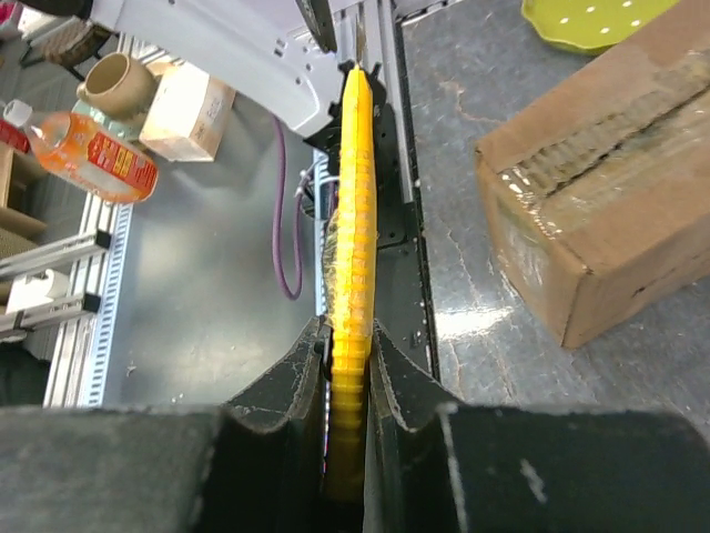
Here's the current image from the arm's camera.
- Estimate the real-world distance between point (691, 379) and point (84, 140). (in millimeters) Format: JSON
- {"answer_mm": 737}
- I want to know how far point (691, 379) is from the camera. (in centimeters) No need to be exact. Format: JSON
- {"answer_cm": 35}
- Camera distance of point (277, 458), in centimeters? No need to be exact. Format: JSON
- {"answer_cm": 5}
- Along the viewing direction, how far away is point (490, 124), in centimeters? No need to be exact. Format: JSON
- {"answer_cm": 50}
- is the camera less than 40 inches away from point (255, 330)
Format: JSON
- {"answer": true}
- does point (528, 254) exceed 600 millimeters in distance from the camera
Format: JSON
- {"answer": false}
